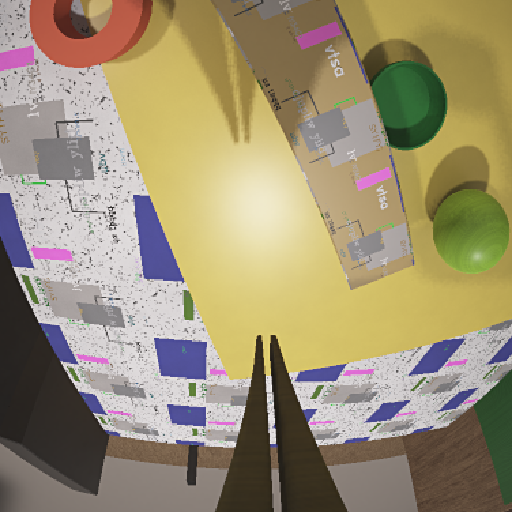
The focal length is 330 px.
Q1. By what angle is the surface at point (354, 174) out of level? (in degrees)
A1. 0°.

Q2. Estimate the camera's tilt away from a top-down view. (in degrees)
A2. 39°.

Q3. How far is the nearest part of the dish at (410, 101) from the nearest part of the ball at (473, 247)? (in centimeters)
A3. 4.4 cm.

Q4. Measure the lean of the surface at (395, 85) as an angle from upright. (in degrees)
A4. 90°.

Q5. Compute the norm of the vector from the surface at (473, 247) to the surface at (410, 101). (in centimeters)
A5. 9.3 cm.

